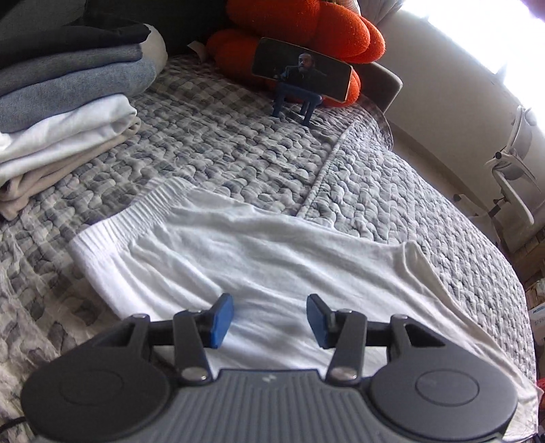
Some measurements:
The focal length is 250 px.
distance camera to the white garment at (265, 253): 0.196m
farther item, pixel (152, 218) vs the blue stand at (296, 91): the blue stand at (296, 91)
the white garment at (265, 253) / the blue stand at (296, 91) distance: 0.287m
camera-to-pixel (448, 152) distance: 1.744m
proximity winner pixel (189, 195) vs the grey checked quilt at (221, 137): pixel (189, 195)
